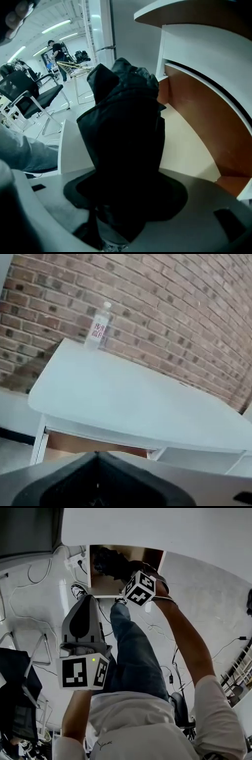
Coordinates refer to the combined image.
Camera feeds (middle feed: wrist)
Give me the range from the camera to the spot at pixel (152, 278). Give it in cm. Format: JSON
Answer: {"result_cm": 71.0}
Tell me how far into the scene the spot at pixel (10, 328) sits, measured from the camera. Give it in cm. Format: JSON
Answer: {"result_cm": 58.5}
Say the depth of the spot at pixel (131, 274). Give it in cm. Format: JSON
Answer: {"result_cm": 67.0}
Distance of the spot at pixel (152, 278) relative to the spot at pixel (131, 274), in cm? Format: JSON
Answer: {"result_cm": 11.6}
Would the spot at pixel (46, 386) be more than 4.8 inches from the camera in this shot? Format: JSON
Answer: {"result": true}
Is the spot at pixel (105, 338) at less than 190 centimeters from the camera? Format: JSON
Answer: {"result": true}
